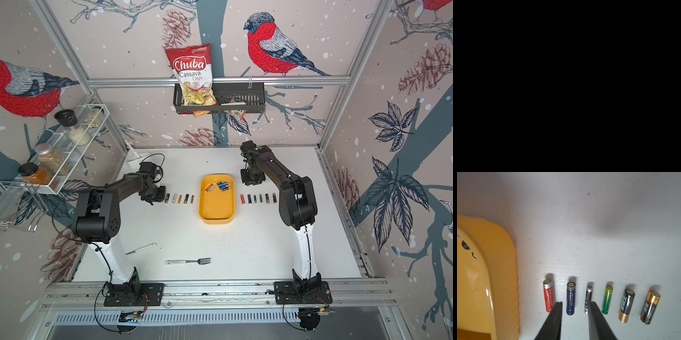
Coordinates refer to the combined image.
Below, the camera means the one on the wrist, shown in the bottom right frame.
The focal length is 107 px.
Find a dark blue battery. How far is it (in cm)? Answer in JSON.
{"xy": [570, 296], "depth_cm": 15.6}
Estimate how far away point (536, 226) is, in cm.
14.4
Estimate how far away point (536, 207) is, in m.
0.138
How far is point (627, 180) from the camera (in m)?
0.127
